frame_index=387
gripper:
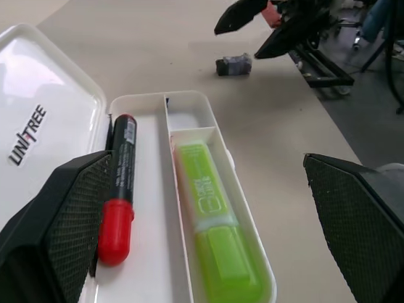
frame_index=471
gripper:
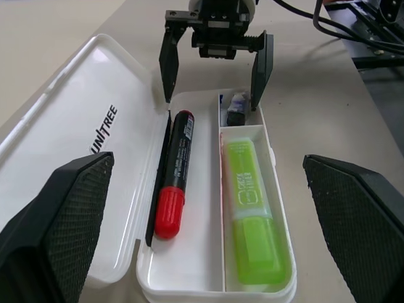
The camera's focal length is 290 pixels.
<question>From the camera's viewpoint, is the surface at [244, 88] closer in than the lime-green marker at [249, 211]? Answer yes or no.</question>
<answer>no</answer>
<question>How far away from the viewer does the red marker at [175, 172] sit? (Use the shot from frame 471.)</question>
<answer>0.212 m</answer>
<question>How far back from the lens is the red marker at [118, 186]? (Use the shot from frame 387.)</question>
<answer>0.173 m</answer>
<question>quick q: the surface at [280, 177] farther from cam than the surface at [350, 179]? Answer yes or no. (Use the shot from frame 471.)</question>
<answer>yes</answer>
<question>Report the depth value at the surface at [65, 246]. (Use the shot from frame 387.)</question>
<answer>0.063 m</answer>
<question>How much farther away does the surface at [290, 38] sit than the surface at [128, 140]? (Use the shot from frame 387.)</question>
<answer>0.069 m</answer>
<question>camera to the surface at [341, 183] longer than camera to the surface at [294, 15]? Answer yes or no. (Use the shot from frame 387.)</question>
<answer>no</answer>
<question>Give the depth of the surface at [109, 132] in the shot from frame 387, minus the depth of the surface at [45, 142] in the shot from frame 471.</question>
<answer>0.067 m</answer>
